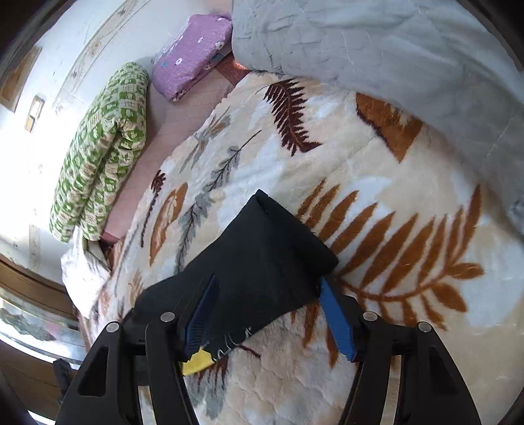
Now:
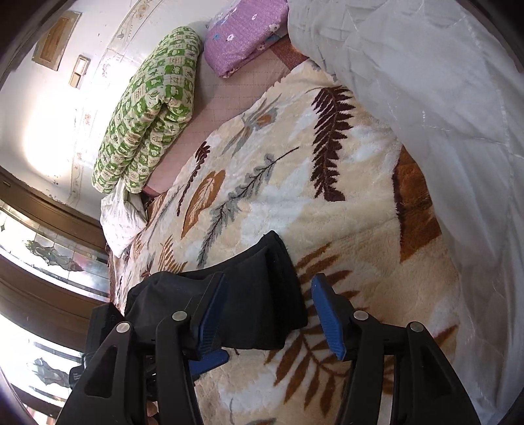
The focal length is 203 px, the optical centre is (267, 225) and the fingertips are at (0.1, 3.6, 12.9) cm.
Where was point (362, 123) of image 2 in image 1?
[314, 94]
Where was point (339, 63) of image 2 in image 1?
[288, 44]
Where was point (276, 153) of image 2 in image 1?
[239, 143]
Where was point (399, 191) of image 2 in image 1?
[368, 119]
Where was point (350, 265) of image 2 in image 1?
[354, 186]
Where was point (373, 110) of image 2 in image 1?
[324, 69]
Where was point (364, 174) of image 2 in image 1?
[331, 122]
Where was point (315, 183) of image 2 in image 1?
[287, 146]
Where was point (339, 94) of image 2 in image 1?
[287, 83]
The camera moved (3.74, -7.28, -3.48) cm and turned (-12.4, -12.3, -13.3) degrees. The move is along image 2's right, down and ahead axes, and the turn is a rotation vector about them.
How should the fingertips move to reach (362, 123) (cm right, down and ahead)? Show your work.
In image 1: (314, 94)
Lens distortion: too large to triangulate
Estimated depth ≈ 19.4 cm
Right of the camera ≈ 11.0 cm
Down from the camera ≈ -11.8 cm
Offset = (right, down, depth) − fingertips = (11.0, -11.8, 19.4) − (0.1, 3.6, 12.9) = (10.9, -15.4, 6.5) cm
Between the fingers? no
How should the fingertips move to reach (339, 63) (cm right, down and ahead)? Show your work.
In image 1: (288, 44)
Lens distortion: too large to triangulate
Estimated depth ≈ 15.1 cm
Right of the camera ≈ 7.6 cm
Down from the camera ≈ -17.0 cm
Offset = (right, down, depth) − fingertips = (7.6, -17.0, 15.1) − (0.1, 3.6, 12.9) = (7.5, -20.6, 2.2) cm
Between the fingers? no
